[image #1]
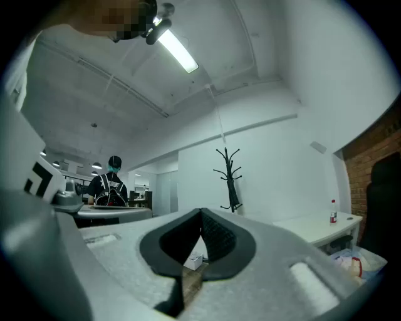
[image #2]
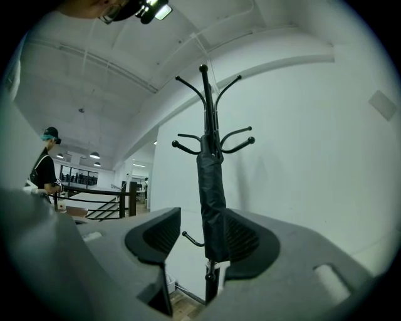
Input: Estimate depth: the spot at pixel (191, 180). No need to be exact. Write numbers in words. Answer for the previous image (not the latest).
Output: one hundred eighty centimetres
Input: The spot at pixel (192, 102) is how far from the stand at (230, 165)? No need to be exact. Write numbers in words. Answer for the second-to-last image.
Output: two hundred twelve centimetres
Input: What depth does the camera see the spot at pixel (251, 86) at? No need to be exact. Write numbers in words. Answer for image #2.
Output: sixty-three centimetres
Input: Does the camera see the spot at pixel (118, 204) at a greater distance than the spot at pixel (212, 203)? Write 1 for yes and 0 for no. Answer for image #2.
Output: 1
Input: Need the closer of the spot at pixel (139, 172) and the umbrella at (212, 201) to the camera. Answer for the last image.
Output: the umbrella at (212, 201)
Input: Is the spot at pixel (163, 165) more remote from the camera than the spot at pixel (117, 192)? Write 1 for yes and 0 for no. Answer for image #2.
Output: 0
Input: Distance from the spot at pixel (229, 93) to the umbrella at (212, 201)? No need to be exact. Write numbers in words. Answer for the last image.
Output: ninety-three centimetres
